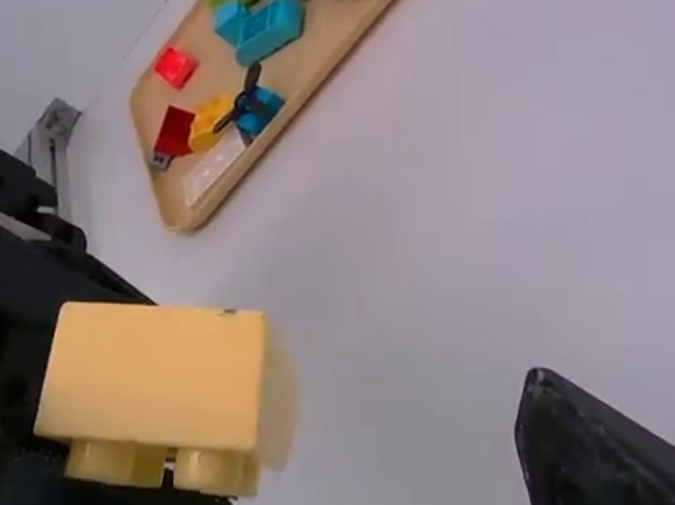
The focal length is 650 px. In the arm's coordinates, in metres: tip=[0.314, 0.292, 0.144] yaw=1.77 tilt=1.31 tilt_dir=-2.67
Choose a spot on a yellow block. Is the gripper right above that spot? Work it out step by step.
Yellow block: pixel (157, 373)
Spot straight below the gripper: (259, 408)
Offset right in the image ≈ -0.005 m
Offset up in the image ≈ 0.002 m
Image right, in the arm's axes = (cos(yaw), sin(yaw)) = (cos(1.77), sin(1.77)) = (-0.198, 0.980)
Image up, in the arm's axes = (-sin(yaw), cos(yaw)) = (-0.980, -0.198)
Move = offset right × image right + offset up × image up = -0.005 × (-0.198, 0.980) + 0.002 × (-0.980, -0.198) = (-0.001, -0.005) m
New position = tip + move = (0.314, 0.292) + (-0.001, -0.005) = (0.313, 0.287) m
Distance to move = √((-0.001)² + (-0.005)²) = 0.005 m
Lined up (within 0.02 m)? 0.005 < 0.02, so yes
